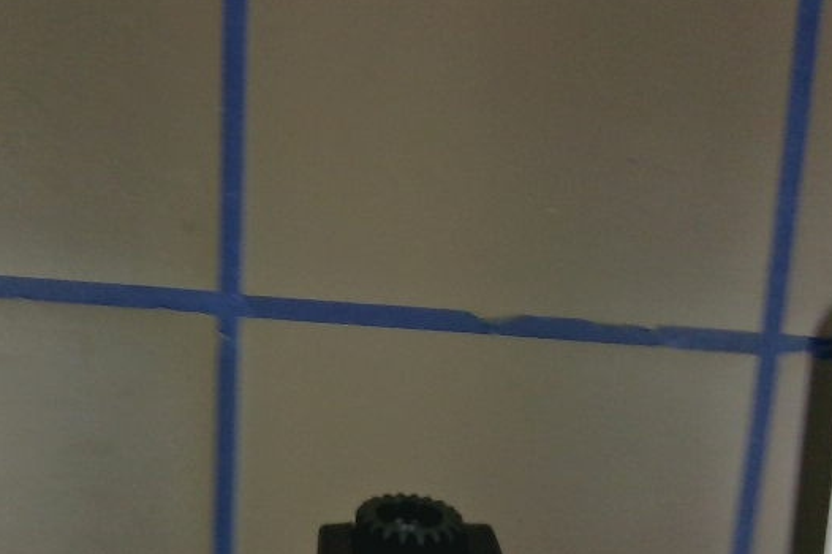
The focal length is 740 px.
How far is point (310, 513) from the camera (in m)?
0.339
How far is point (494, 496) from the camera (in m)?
0.338
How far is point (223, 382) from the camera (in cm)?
32.8
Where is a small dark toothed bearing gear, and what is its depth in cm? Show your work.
Pixel: (408, 543)
Opposite edges: (353, 538), (465, 550)
Span in the image = sqrt((465 - 353)^2 + (550 - 538)^2) = 113 px
Real span: about 2.2 cm
Depth = focal length * real span / span in the image = 740 * 2.2 / 113 = 14.4 cm
